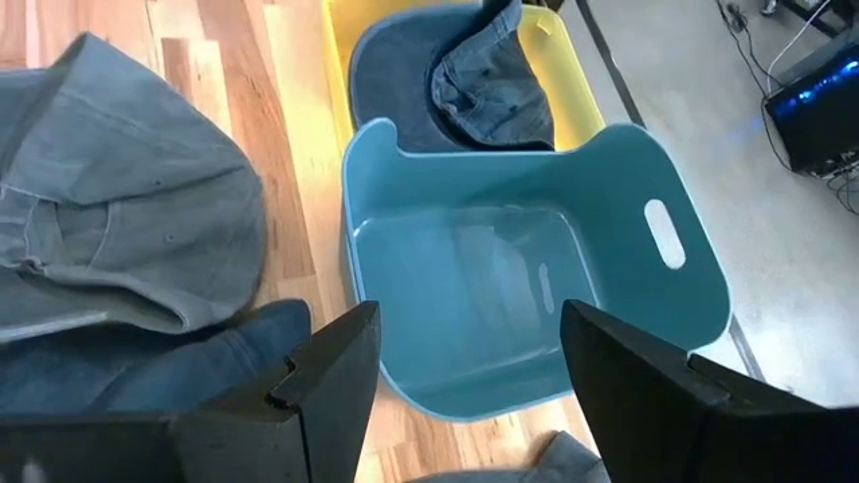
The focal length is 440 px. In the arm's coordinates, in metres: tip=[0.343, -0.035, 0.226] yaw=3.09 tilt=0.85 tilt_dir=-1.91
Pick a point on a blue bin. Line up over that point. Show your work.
Blue bin: at (493, 234)
Spot straight below the gripper: (353, 401)
Gap right in the picture ≈ 0.118 m
Gap up in the picture ≈ 0.152 m
Picture right, in the arm's axes = (cos(yaw), sin(yaw)) = (cos(3.09), sin(3.09)) = (-0.999, 0.052)
Picture up, in the arm's axes = (-sin(yaw), cos(yaw)) = (-0.052, -0.999)
Move = gap right × picture right + gap up × picture up = 0.118 × (-0.999, 0.052) + 0.152 × (-0.052, -0.999) = (-0.126, -0.146) m
Target = tip + move = (0.343, -0.035) + (-0.126, -0.146) = (0.217, -0.181) m
Distance to move = √((-0.126)² + (-0.146)²) = 0.193 m
Lined up before moving (within 0.02 m)? 0.193 ≥ 0.02, so no
